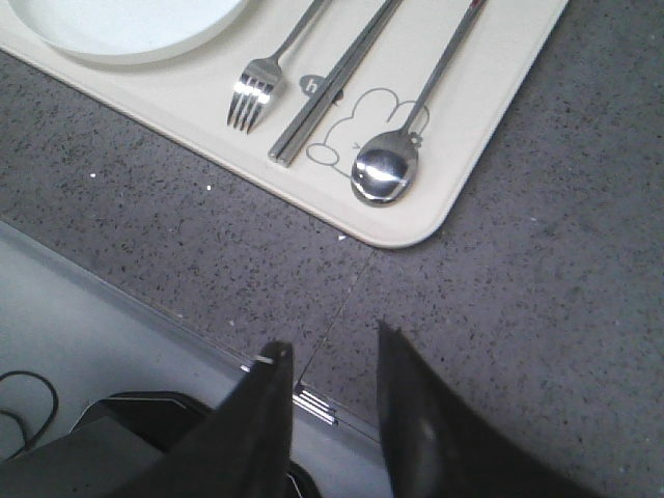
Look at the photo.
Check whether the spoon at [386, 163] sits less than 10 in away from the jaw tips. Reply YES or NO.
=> YES
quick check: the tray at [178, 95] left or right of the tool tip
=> Left
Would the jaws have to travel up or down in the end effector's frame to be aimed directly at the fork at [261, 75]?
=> Up
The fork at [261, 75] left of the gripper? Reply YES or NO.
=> YES
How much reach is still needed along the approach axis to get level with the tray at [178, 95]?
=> About 9.9 in
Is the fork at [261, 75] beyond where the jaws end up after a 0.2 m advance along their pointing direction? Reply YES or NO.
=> YES
